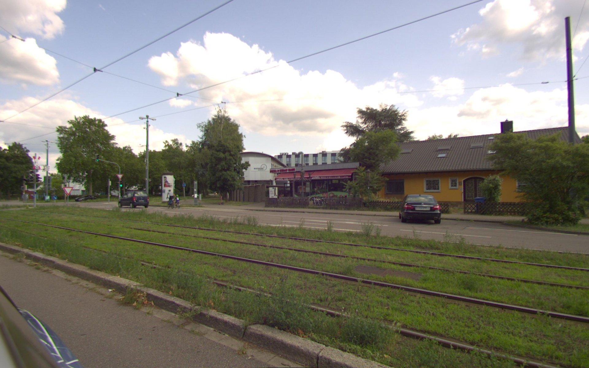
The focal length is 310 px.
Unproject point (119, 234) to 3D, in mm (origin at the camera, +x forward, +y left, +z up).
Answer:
(11445, 6366, -1870)

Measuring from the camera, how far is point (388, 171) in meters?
30.5

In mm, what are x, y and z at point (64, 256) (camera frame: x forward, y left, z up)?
(6430, 4736, -1511)

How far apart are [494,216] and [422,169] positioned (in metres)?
10.2

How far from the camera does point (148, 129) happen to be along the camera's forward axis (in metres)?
38.3

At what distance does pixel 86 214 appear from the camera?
69.5ft

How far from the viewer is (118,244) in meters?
9.13

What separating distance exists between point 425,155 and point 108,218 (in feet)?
96.1

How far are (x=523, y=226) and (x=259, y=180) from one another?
5262 cm

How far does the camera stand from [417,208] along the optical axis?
14.3 metres

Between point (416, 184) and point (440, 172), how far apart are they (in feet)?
9.04

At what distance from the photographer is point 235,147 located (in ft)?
132

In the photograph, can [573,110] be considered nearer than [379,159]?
Yes

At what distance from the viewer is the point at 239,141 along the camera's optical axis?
4121 cm

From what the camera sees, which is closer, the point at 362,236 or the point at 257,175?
the point at 362,236

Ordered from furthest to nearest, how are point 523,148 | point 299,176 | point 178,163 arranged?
1. point 178,163
2. point 299,176
3. point 523,148

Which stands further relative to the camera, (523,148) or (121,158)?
(121,158)

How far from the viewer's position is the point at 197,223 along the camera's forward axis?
14.1 m

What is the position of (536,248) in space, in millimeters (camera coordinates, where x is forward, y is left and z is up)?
(8216, -6622, -1707)

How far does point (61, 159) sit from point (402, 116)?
221 ft

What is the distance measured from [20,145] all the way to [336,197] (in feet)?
261

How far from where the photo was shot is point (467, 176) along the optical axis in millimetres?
27142

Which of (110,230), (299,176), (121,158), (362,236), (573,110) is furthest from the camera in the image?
(121,158)
